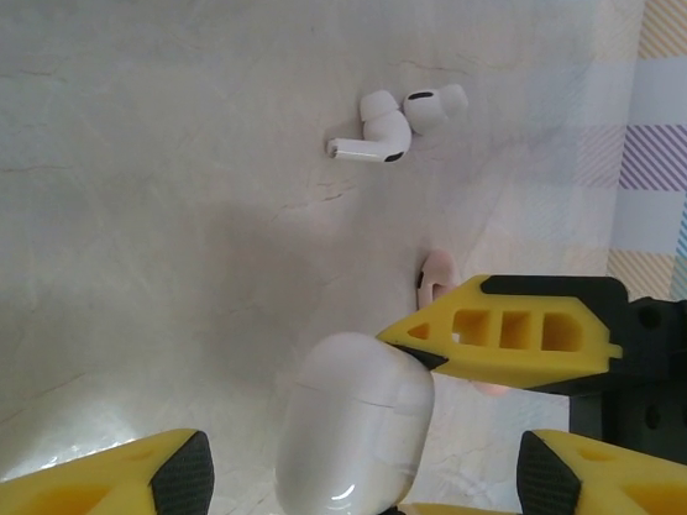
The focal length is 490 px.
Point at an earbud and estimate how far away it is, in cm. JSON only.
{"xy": [430, 109], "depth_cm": 17.4}
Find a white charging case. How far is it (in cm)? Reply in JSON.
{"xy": [358, 415], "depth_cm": 10.4}
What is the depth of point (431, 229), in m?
0.214
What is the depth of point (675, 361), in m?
0.127
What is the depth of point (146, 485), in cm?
6.8
